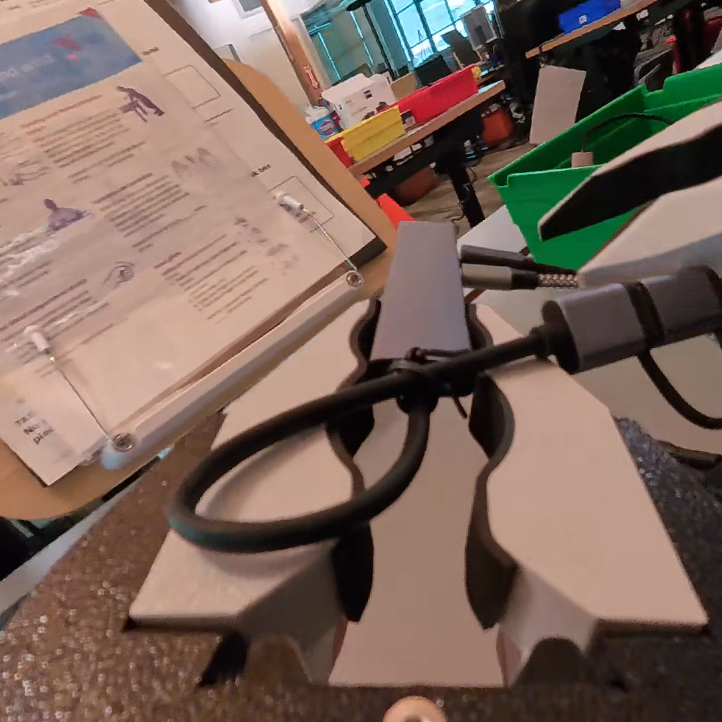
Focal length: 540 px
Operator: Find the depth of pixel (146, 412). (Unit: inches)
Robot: 13.7 in
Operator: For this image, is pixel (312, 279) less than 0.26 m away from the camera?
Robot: No
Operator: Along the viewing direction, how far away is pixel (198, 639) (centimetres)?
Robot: 6.4 cm
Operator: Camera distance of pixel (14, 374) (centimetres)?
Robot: 34.4 cm
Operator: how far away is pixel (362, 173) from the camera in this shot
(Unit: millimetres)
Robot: 1859 mm
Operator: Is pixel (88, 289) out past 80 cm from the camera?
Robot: No
